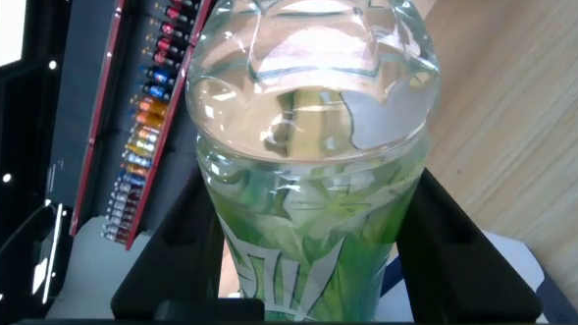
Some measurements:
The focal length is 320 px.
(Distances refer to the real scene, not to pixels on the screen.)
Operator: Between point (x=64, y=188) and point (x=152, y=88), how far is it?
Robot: about 103.2 centimetres
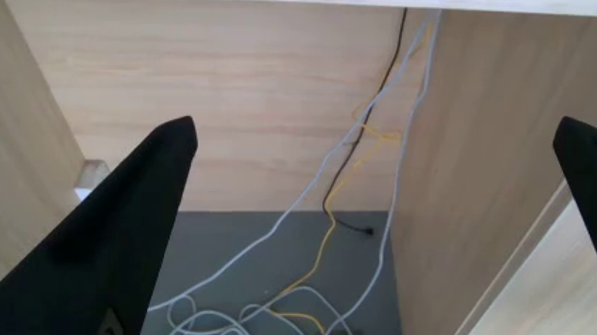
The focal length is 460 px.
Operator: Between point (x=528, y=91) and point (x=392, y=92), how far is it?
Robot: about 46.1 centimetres
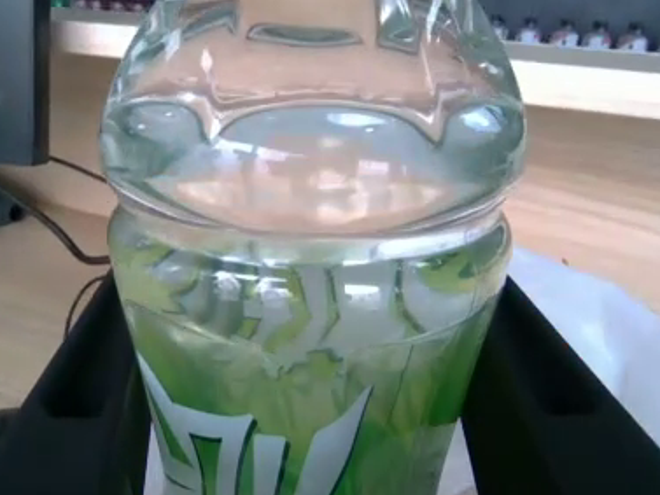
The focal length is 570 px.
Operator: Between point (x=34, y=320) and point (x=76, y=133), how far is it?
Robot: about 18.9 centimetres
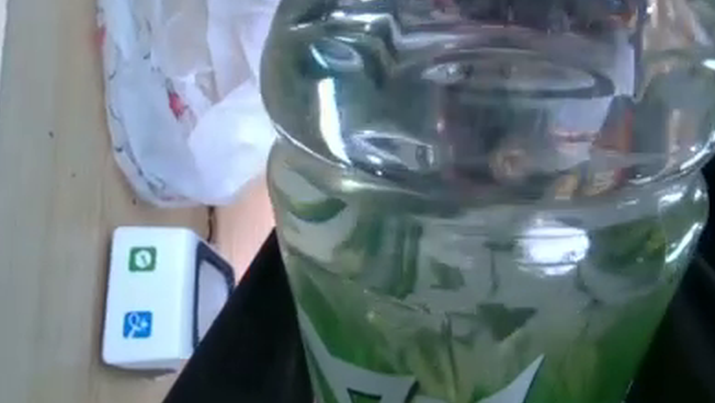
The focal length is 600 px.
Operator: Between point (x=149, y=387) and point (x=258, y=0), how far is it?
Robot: about 40.7 centimetres
